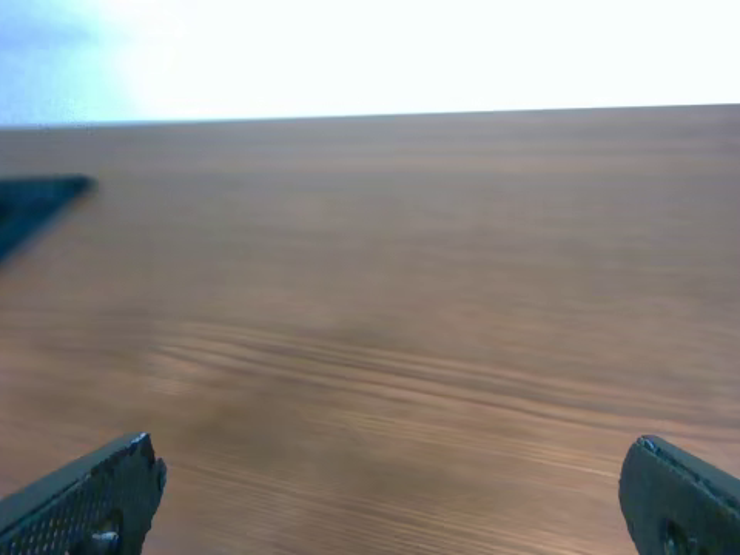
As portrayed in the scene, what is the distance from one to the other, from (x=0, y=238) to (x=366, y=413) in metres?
0.454

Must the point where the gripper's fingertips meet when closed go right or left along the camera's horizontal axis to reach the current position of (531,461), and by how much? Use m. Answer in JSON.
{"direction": "right", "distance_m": 0.079}

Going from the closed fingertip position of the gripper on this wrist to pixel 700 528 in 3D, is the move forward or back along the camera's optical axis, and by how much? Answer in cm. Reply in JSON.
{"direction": "back", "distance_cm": 2.4}

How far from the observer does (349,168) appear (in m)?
0.534

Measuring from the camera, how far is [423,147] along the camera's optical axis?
54.4cm

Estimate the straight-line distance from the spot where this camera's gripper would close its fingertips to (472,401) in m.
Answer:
0.204

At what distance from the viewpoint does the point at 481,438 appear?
268 mm

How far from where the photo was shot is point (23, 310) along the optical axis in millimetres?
437

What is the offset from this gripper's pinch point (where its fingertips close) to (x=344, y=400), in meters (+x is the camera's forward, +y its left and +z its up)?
(0.210, 0.019, -0.040)

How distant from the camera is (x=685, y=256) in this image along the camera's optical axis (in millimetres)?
346

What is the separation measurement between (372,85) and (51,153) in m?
0.477

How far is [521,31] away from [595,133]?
0.137 m

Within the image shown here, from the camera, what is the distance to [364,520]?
246 mm

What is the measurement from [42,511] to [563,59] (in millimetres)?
596

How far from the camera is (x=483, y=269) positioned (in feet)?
1.227

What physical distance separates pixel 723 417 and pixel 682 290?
98 millimetres

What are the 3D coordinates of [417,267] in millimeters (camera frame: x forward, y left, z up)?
(389, -37, 8)

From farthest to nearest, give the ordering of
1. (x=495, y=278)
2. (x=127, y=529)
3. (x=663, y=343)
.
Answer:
(x=495, y=278) > (x=663, y=343) > (x=127, y=529)

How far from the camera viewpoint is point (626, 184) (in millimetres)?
427

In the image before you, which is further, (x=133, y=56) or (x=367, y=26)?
(x=133, y=56)

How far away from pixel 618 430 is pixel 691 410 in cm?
4.1

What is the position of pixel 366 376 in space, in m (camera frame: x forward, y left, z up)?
(0.315, 0.002, -0.062)

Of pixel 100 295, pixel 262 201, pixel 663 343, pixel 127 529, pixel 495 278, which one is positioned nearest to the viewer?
pixel 127 529

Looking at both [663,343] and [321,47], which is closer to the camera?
[663,343]

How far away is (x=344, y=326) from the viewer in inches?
13.95

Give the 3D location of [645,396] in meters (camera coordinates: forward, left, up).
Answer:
(0.268, -0.152, -0.066)

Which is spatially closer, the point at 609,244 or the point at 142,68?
the point at 609,244
